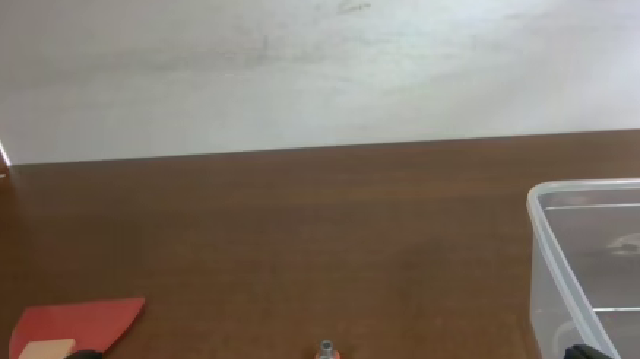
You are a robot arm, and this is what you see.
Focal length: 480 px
The spot at 427,270 is more remote from the camera than the spot at 544,301 by 12cm.
In the real scene, the spot at 143,203 and the spot at 610,123 are separated by 58cm, point to point.
Looking through the camera, the spot at 610,123 is about 59cm away.
The range from the camera to the spot at 143,203 is 55cm.
Seen from the camera, the spot at 268,47 lies at a depth of 60cm.
The distance from the camera to the spot at 481,124 is 61cm.
